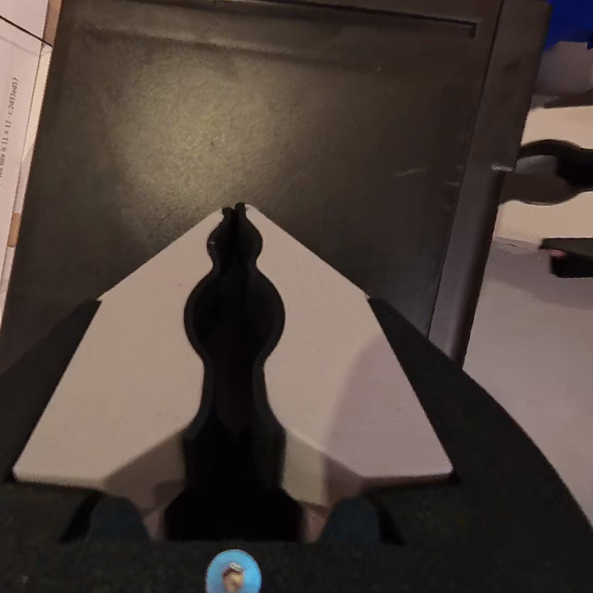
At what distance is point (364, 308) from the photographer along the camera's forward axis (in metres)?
0.098

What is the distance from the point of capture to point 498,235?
26.2 cm

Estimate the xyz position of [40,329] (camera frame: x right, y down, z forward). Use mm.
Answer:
(-94, 11, 157)

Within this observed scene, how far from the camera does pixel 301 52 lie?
0.146 m

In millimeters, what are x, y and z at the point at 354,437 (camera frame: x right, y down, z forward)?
(8, 21, 73)

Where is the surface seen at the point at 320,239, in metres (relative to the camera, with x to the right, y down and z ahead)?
(0.007, -0.019, 0.151)

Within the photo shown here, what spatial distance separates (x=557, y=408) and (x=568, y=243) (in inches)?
6.51

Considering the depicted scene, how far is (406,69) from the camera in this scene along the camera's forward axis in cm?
14.5

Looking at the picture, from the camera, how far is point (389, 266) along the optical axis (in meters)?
0.150

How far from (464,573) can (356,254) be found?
104 millimetres

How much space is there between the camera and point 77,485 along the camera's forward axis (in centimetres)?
6.2

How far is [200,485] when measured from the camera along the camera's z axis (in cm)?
15.6

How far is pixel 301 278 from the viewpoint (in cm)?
10.5

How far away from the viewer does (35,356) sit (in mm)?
78
